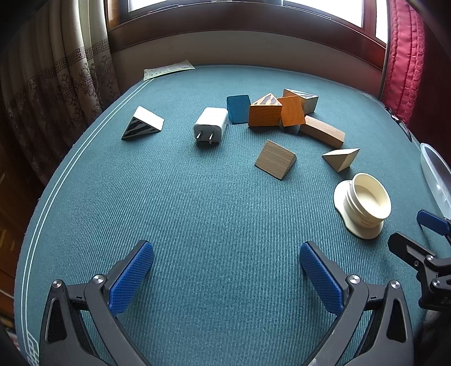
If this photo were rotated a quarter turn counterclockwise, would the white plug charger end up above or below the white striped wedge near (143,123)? Above.
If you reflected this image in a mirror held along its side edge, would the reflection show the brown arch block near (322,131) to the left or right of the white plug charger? Left.
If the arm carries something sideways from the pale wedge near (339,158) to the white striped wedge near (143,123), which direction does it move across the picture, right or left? Left.
